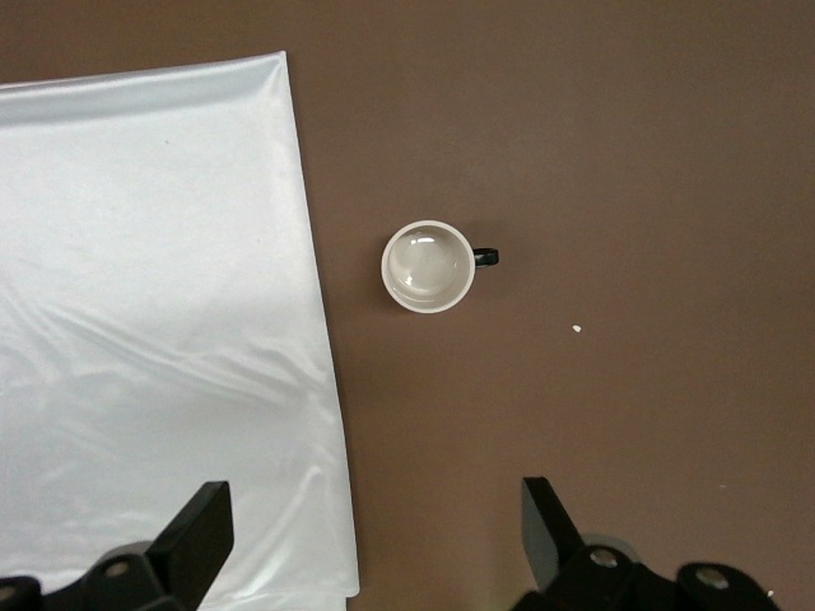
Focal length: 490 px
- The small black handle: nearer than 90 cm to the end effector's fingertips?
a: No b: Yes
- b: Yes
- How far is the cup from my fingertips?
a: 92.3 cm b: 43.3 cm
- b: 43.3 cm
